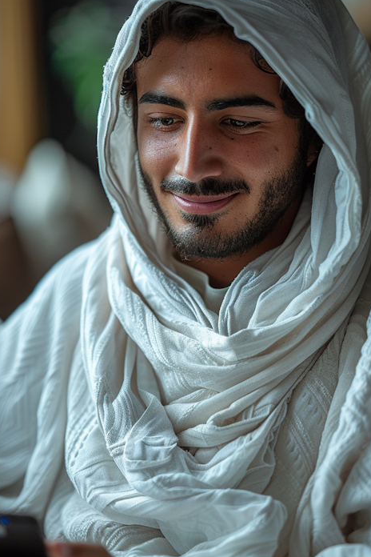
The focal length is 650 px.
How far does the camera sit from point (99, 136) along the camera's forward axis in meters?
1.19

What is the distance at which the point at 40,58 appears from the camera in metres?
3.44

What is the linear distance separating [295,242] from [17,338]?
0.60 m

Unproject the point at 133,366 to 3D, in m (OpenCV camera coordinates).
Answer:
(-0.09, 0.16, 1.14)

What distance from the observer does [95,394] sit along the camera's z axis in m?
1.09

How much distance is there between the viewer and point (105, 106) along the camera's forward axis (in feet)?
3.81

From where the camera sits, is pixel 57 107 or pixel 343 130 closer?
pixel 343 130

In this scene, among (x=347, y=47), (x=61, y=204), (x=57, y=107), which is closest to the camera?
(x=347, y=47)

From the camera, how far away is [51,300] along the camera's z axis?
133cm

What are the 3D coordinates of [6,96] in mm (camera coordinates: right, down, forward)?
(-886, -901, 3219)

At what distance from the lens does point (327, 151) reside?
3.57 feet

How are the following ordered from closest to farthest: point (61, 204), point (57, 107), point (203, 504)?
1. point (203, 504)
2. point (61, 204)
3. point (57, 107)

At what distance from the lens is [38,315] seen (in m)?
1.30

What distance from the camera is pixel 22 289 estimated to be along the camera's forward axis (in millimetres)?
2422

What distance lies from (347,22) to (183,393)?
69cm

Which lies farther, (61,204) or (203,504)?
(61,204)

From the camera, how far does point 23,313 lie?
4.40ft

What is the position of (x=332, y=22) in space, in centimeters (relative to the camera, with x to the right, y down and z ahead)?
(24, -42, 108)

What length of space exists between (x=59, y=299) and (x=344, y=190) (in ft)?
1.96

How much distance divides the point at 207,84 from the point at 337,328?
44 centimetres

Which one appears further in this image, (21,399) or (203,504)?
(21,399)

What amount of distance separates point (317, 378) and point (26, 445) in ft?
1.86

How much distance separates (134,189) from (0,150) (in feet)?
7.20
